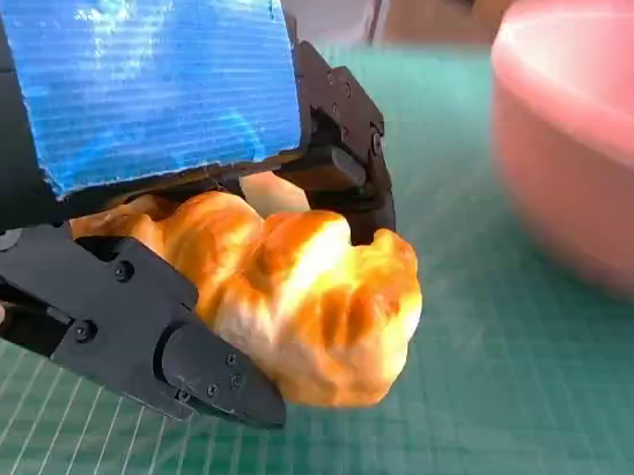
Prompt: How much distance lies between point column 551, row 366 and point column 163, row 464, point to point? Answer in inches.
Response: about 6.3 in

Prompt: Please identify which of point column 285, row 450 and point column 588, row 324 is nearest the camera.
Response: point column 285, row 450

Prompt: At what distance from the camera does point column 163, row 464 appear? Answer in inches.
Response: about 6.2 in

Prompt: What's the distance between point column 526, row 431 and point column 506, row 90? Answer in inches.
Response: about 5.3 in

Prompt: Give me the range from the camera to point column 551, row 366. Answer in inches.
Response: about 7.6 in

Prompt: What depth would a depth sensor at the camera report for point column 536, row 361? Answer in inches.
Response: about 7.7 in

